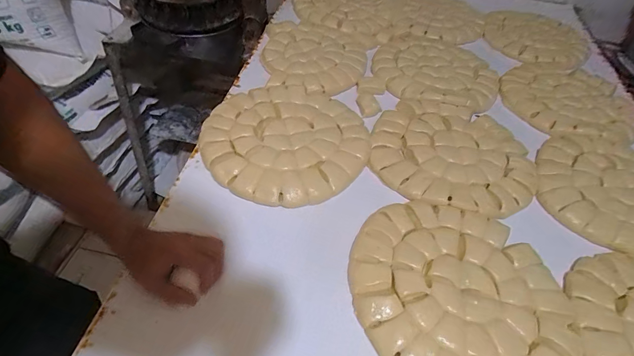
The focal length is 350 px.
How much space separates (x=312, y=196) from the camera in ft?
1.959

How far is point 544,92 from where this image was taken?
84.1cm

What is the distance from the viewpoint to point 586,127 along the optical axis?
2.521 ft

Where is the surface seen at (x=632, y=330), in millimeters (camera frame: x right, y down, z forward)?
(443, 214, 485)

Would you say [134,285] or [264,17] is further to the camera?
[264,17]

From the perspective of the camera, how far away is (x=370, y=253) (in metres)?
0.526

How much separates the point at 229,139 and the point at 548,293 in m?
0.577

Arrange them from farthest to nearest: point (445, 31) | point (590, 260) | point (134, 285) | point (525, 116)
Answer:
point (445, 31) > point (525, 116) > point (590, 260) > point (134, 285)

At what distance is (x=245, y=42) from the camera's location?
1067 millimetres

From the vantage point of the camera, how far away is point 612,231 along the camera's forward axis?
1.980 ft

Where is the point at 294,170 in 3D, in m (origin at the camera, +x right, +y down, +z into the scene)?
(-0.040, -0.013, 0.609)

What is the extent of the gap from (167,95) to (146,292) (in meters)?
1.160

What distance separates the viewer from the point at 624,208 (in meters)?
0.630

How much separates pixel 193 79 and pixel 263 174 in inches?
42.97

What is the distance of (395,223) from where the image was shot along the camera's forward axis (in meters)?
0.564

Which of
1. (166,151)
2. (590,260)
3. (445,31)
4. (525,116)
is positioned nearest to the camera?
(590,260)

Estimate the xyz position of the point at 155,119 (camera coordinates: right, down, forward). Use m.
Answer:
(-0.699, -0.256, 1.499)

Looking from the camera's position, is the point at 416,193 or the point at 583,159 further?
the point at 583,159

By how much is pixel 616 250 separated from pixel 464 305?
32.3 cm

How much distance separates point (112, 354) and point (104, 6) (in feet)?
3.890

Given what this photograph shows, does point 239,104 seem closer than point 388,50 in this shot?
Yes

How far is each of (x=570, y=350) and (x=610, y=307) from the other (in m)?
0.110

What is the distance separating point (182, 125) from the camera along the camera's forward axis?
4.380ft
